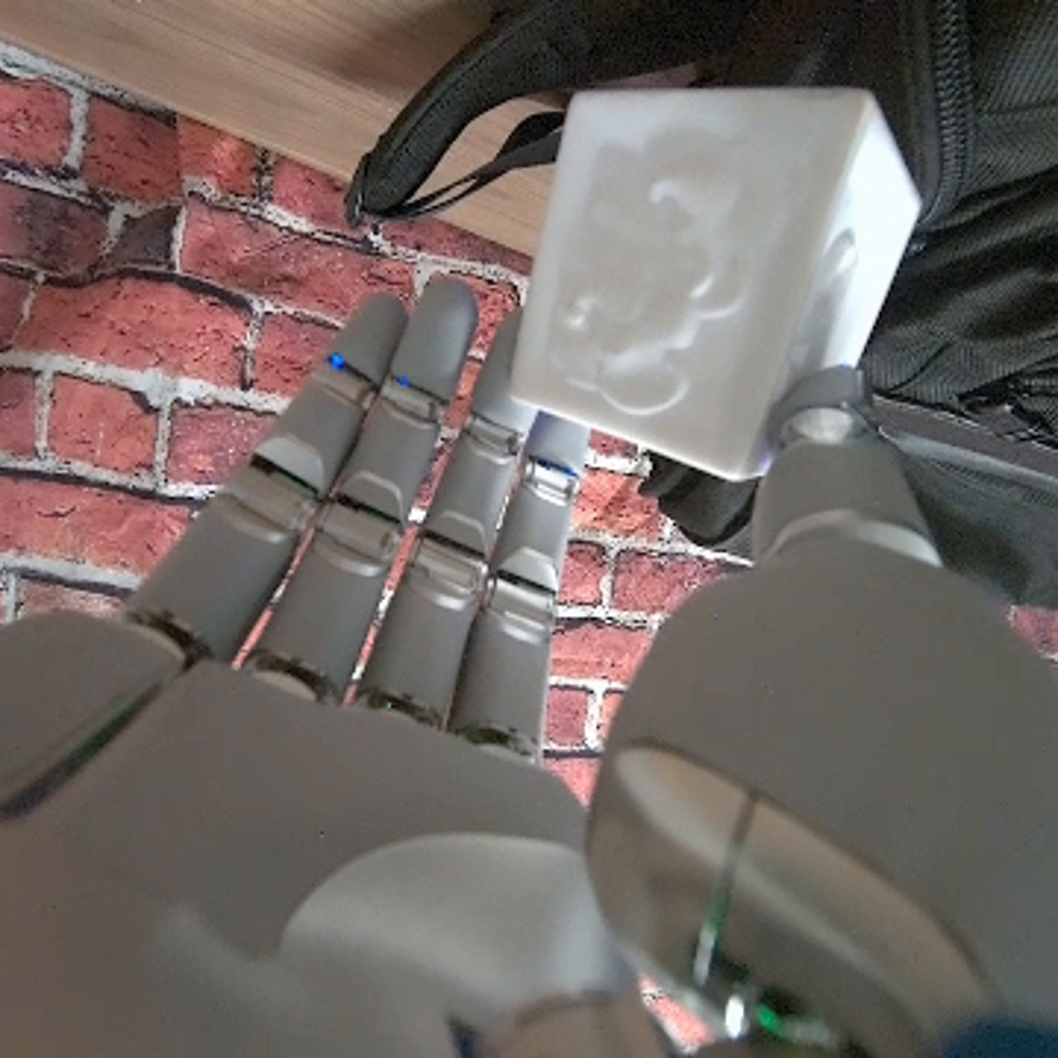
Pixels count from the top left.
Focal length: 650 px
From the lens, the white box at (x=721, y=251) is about 9.9 cm away.
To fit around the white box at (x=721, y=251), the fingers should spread 5.6 cm.
